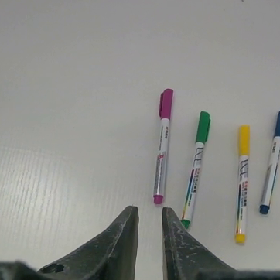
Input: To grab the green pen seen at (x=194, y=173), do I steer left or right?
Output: Right
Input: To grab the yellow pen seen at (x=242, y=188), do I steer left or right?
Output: Right
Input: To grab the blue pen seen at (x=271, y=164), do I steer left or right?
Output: Right
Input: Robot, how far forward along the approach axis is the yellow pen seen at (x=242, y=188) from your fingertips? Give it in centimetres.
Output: 13cm
